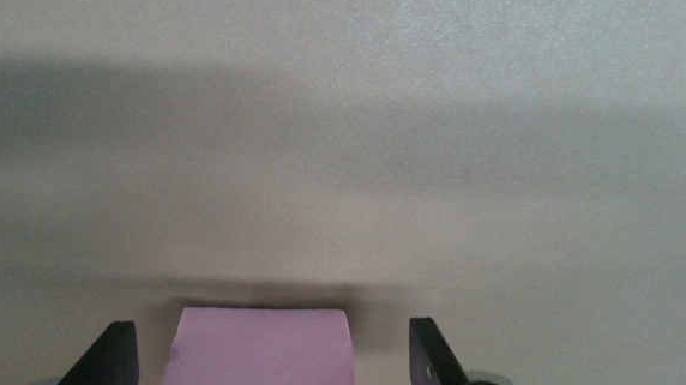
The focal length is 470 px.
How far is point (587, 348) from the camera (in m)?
0.180
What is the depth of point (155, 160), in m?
0.153
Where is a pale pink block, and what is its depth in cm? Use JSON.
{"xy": [252, 376], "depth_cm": 13.5}
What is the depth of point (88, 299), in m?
0.164
